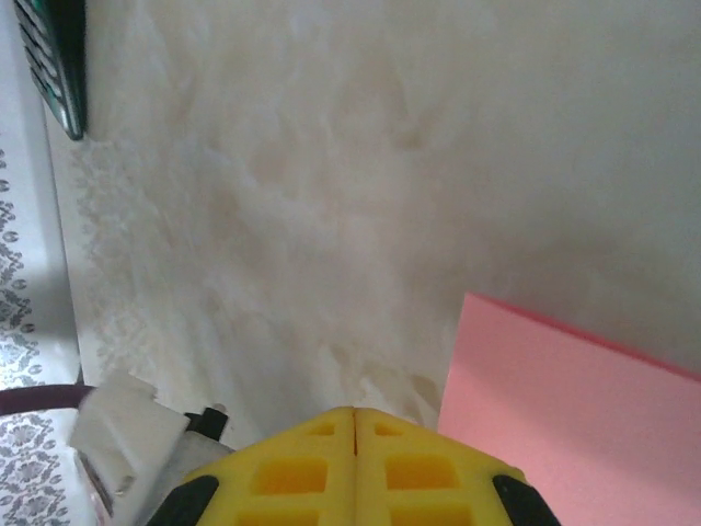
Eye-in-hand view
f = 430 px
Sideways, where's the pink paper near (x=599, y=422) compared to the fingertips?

It's 5.3 centimetres right.

